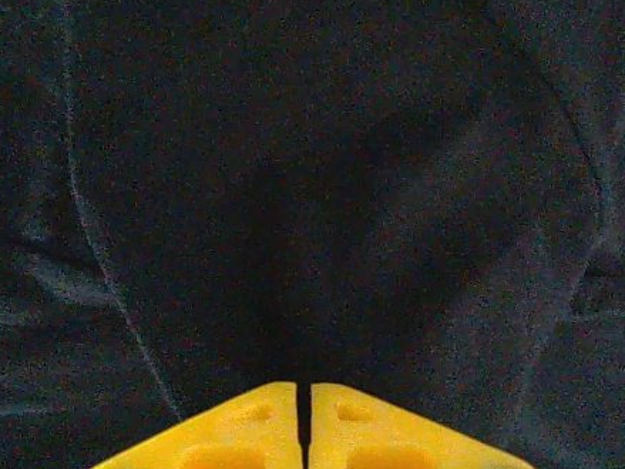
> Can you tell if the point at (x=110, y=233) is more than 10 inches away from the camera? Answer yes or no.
no
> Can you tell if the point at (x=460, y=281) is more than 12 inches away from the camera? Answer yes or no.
no
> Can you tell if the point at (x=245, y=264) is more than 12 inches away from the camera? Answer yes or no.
no
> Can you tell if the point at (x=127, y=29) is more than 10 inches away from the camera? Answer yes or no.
no
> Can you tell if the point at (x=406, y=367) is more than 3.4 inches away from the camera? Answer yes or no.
yes
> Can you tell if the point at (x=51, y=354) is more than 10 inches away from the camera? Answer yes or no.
no
